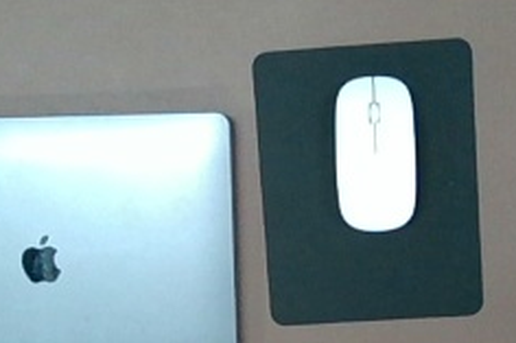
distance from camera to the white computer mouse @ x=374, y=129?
Around 0.62 metres.
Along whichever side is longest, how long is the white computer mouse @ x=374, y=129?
Around 0.11 metres.
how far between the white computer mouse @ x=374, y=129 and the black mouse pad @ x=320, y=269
Around 0.11 metres.
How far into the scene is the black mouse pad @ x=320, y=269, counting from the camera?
Around 0.66 metres.
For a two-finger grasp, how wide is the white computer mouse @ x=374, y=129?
Around 0.06 metres.
